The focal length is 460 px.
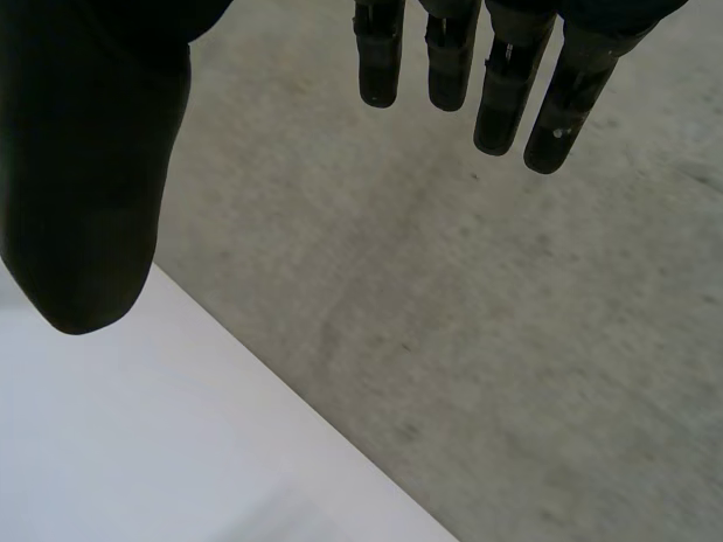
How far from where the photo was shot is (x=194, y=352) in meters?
0.647

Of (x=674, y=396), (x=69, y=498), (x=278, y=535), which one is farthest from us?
(x=674, y=396)

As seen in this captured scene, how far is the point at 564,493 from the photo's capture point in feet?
1.932

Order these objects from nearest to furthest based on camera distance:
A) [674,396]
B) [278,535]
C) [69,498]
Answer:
[69,498], [278,535], [674,396]

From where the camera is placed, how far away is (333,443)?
65.7 cm

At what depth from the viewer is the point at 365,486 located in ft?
1.993

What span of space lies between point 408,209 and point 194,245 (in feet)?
1.278

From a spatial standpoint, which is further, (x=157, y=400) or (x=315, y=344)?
(x=315, y=344)

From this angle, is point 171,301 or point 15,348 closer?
point 15,348

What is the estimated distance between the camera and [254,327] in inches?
29.94

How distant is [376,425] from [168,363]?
1.000 feet

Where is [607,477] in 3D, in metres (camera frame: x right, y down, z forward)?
(0.308, 0.258, 0.573)

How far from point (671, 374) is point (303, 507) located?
462mm

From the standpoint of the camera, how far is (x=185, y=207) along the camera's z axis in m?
0.824

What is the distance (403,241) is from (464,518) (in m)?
0.394

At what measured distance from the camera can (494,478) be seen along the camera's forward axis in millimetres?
619

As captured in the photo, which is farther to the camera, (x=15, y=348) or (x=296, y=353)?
(x=296, y=353)

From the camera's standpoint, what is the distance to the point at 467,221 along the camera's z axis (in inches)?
25.65

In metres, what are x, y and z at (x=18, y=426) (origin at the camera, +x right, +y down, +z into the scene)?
(-0.287, 0.130, 0.381)

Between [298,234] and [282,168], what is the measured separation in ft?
0.377

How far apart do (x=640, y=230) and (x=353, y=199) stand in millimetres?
394

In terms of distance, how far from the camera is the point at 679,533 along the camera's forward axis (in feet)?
1.786

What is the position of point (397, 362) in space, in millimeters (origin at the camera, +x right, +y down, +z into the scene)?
(53, 134, 675)
